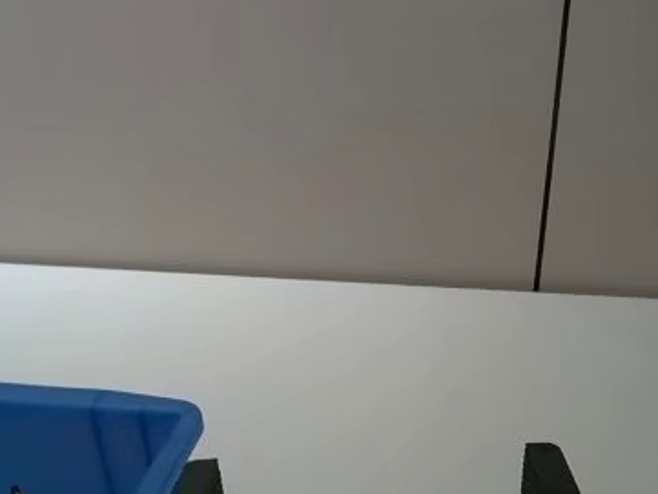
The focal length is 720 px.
The distance separating the surface at <358, 186> and the surface at <442, 212> is roughly 6.7cm.
The distance between the camera and the surface at <203, 361> comes out to 48.1cm.
The surface at <206, 39> and the surface at <334, 339> are 23.1cm apart.
The photo places the surface at <633, 389> at a depth of 43.6cm.
The surface at <299, 294> is at a depth of 55.1cm.
The surface at <442, 212> is at a depth of 54.8cm.
From the viewpoint of this photo, the surface at <334, 339> is 49.7cm away.
The estimated depth of the surface at <206, 39> from the camera is 52.0cm.
